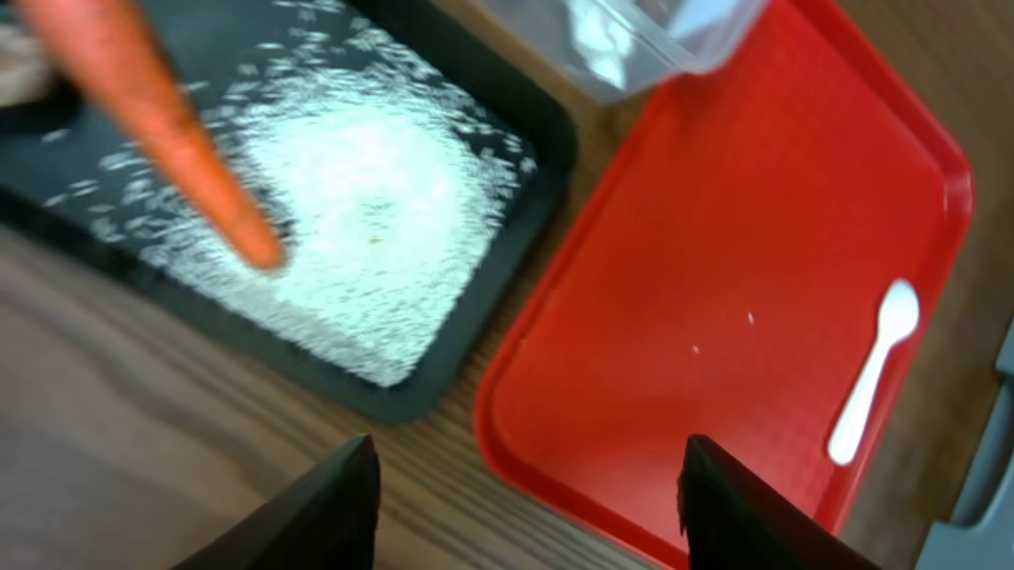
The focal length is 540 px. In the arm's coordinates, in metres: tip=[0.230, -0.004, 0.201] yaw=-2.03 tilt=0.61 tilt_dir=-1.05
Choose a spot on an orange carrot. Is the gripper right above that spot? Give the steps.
Orange carrot: at (76, 4)
Going straight down, the gripper lands at: (390, 346)
Offset right in the picture ≈ -0.134 m
Offset up in the picture ≈ 0.146 m
Picture right, in the arm's axes = (cos(yaw), sin(yaw)) = (cos(-2.03), sin(-2.03)) = (-0.443, -0.896)
Picture up, in the arm's axes = (-sin(yaw), cos(yaw)) = (0.896, -0.443)
Move = offset right × picture right + offset up × picture up = -0.134 × (-0.443, -0.896) + 0.146 × (0.896, -0.443) = (0.190, 0.055) m
New position = tip + move = (0.230, -0.004) + (0.190, 0.055) = (0.420, 0.051) m
Length of the move = √(0.190² + 0.055²) = 0.198 m
Lined up (within 0.02 m)? 0.198 ≥ 0.02, so no
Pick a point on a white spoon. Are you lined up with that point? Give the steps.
White spoon: at (899, 308)
Going straight down, the gripper lands at: (390, 346)
Offset right in the picture ≈ 0.393 m
Offset up in the picture ≈ 0.020 m
Picture right, in the arm's axes = (cos(yaw), sin(yaw)) = (cos(-2.03), sin(-2.03)) = (-0.443, -0.896)
Picture up, in the arm's axes = (-sin(yaw), cos(yaw)) = (0.896, -0.443)
Move = offset right × picture right + offset up × picture up = 0.393 × (-0.443, -0.896) + 0.020 × (0.896, -0.443) = (-0.156, -0.361) m
New position = tip + move = (0.230, -0.004) + (-0.156, -0.361) = (0.074, -0.365) m
Length of the move = √((-0.156)² + (-0.361)²) = 0.393 m
Lined up (within 0.02 m)? 0.393 ≥ 0.02, so no
